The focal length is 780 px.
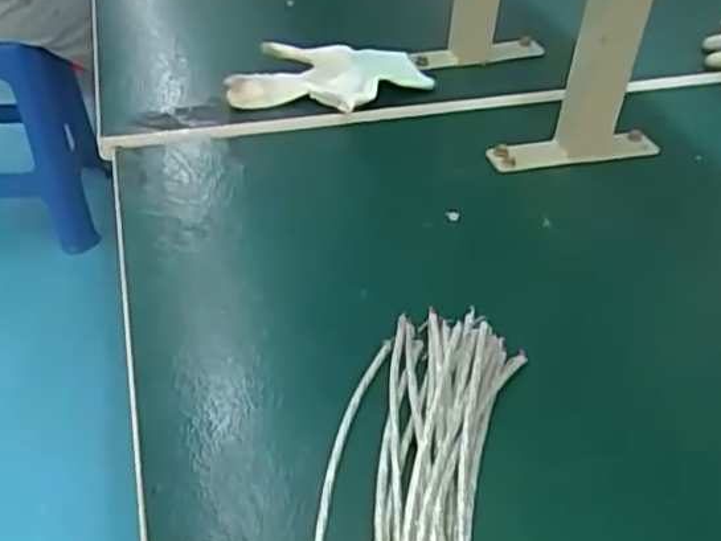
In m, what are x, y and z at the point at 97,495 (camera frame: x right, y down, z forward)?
(-0.714, 0.611, 2.021)

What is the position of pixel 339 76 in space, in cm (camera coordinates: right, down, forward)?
(-1.9, -16.6, 67.5)

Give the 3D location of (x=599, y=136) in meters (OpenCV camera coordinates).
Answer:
(0.178, -0.100, 0.610)

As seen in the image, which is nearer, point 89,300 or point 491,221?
point 491,221

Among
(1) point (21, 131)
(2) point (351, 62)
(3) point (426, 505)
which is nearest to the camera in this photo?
(3) point (426, 505)

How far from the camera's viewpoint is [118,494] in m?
1.973

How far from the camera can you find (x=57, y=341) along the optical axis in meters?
2.030

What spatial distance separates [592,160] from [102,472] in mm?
1793

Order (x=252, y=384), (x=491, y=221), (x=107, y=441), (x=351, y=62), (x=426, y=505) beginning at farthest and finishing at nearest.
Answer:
(x=107, y=441), (x=351, y=62), (x=491, y=221), (x=252, y=384), (x=426, y=505)

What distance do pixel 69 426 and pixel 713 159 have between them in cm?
187.0

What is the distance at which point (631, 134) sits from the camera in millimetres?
613

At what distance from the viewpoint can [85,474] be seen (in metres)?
2.027

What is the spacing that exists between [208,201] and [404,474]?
264mm

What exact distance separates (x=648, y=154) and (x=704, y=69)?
0.162m

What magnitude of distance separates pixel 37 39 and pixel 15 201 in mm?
413

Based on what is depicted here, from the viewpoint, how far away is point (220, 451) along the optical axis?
0.378 m

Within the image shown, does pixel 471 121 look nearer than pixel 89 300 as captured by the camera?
Yes

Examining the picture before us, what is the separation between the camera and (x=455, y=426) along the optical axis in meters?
0.380

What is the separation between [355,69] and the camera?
0.679 metres

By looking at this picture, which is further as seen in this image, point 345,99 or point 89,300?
point 89,300

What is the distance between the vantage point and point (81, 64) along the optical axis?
167.2cm

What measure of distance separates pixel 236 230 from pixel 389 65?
23.7cm

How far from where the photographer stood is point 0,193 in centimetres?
176.9
